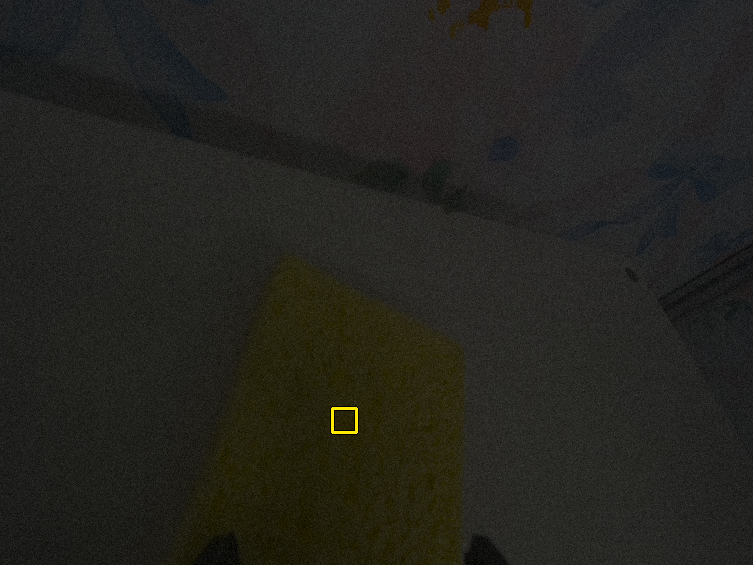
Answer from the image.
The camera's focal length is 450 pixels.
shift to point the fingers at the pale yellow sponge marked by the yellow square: 0 millimeters left and 2 millimeters up
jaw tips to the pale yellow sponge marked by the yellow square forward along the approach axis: 40 millimeters
